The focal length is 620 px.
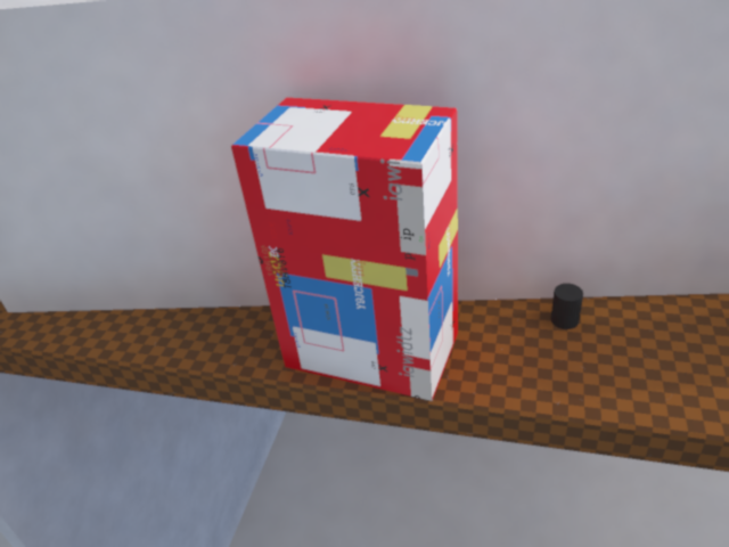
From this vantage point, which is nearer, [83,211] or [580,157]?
[580,157]

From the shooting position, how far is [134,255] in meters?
0.445

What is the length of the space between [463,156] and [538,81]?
61mm

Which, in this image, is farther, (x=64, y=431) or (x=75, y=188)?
(x=64, y=431)

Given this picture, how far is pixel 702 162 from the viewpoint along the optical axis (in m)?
0.370

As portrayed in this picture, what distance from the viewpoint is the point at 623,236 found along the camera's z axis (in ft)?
1.332

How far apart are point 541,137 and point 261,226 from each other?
172mm

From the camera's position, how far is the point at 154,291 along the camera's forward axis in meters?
0.464

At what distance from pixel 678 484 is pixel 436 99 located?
1099mm

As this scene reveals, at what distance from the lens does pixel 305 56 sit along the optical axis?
1.141 ft

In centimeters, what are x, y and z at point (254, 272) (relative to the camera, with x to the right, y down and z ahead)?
(-7.9, 0.0, 44.7)

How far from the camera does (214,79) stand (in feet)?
1.180

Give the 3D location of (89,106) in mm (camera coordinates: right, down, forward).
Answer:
(-166, -101, 376)

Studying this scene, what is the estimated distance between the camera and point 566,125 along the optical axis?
14.26 inches

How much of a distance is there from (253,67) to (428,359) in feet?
0.637

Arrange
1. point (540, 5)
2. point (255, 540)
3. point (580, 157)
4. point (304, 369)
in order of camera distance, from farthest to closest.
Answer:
point (255, 540)
point (304, 369)
point (580, 157)
point (540, 5)

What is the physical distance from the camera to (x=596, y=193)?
388 mm

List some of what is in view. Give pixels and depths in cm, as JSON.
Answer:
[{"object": "box", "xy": [358, 237], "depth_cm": 32.0}, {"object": "cap", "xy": [566, 305], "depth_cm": 40.3}]
